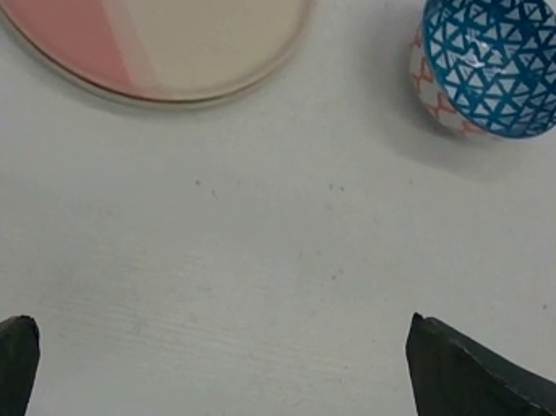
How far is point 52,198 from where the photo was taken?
1.130 feet

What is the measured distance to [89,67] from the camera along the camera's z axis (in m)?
0.363

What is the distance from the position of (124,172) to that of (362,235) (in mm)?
154

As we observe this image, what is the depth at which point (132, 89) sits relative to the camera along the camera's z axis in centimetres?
36.9

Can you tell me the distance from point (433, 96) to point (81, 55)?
21.1cm

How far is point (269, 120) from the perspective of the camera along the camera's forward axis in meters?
0.405

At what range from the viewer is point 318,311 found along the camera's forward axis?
1.256 feet

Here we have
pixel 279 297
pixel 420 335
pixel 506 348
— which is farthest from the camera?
pixel 506 348

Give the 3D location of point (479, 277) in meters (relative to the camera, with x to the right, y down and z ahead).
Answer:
(0.136, 0.048, 0.431)

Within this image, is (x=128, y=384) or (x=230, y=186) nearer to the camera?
(x=128, y=384)

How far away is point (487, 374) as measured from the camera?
104 mm

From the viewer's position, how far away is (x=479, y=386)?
107 mm

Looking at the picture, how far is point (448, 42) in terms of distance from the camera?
17.90 inches

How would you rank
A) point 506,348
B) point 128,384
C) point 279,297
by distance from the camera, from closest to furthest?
point 128,384 → point 279,297 → point 506,348

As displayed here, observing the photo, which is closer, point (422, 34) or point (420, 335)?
point (420, 335)

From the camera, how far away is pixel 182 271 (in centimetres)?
35.9

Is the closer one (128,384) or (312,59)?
(128,384)

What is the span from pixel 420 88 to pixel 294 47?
3.34 inches

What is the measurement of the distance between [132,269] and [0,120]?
10.9 cm

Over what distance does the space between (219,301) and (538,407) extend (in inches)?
11.19

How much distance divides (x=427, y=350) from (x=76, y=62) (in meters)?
0.293

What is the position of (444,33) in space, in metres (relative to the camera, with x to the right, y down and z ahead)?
(0.115, -0.121, 0.452)

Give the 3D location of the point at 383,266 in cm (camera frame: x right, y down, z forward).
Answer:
(6.7, 3.8, 40.7)
